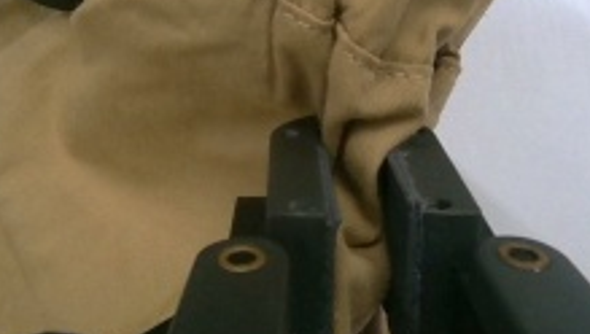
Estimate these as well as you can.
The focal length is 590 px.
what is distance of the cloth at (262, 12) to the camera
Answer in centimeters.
around 8.9 cm
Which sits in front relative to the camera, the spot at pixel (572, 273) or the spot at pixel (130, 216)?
the spot at pixel (572, 273)
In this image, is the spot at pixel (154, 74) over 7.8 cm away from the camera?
yes
